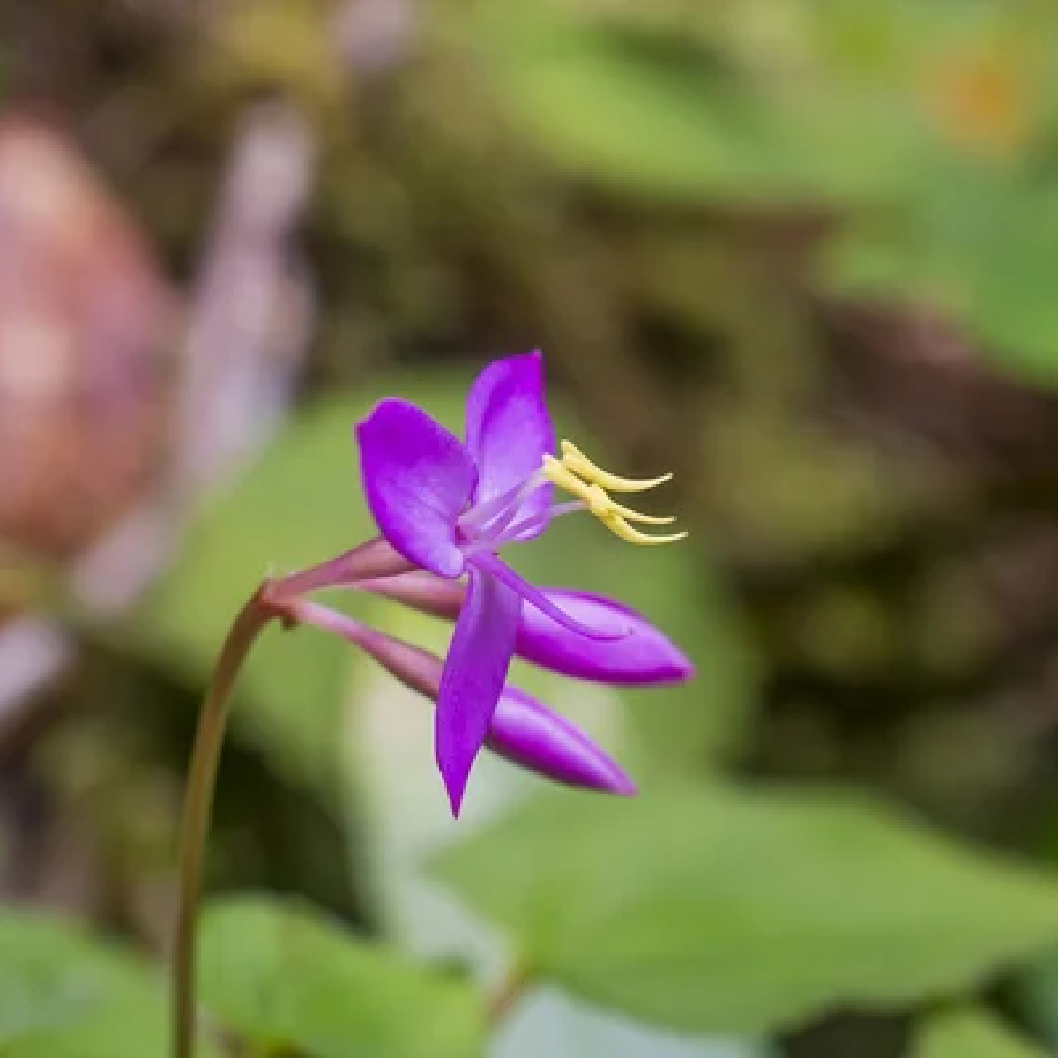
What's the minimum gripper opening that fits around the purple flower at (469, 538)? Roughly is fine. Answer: about 2 cm
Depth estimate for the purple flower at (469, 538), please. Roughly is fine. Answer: about 15 cm
